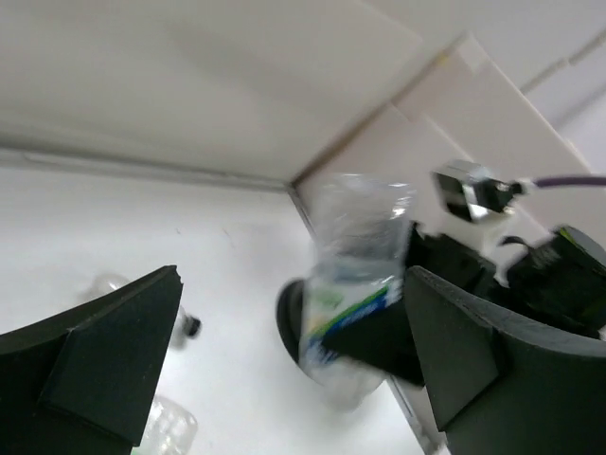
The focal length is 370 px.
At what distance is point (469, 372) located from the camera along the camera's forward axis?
0.091m

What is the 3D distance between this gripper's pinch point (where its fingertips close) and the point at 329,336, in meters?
0.108

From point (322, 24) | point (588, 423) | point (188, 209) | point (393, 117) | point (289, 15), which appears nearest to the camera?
point (588, 423)

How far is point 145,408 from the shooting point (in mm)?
119

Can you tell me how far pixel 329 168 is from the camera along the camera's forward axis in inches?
39.84

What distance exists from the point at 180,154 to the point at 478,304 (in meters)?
0.719

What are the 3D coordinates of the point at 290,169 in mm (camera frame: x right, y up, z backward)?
(-41, 168, -978)

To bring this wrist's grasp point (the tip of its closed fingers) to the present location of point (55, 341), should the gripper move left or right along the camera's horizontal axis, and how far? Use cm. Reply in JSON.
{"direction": "left", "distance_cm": 4.7}

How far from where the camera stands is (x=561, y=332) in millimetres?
80

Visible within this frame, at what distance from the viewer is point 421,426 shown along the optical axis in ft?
2.622

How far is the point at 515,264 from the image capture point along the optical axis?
0.965 feet

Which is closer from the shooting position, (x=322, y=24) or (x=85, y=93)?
(x=85, y=93)

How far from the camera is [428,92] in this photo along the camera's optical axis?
2.862 ft

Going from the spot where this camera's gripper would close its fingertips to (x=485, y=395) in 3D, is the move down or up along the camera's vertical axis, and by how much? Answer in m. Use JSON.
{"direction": "down", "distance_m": 0.020}

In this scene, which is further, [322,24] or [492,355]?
[322,24]

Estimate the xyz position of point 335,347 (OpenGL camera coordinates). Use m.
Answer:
(0.019, -0.074, -0.239)

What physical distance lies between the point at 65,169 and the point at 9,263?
18.6cm

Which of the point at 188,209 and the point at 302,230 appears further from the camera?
the point at 302,230

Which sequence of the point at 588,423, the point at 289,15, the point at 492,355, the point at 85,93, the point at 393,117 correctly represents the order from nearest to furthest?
1. the point at 588,423
2. the point at 492,355
3. the point at 85,93
4. the point at 289,15
5. the point at 393,117

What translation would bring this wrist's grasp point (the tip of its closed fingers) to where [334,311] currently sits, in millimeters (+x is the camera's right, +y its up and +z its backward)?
(25, -35, -93)

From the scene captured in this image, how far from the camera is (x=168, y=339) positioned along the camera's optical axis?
0.139m

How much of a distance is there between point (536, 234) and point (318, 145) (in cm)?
52.6

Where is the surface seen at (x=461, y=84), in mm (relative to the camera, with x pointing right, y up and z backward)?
(353, 334, -831)

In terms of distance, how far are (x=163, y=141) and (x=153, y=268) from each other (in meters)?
0.245

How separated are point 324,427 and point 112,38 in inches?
26.15

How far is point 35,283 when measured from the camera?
46.0 cm

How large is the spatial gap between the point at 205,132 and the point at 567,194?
2.336 ft
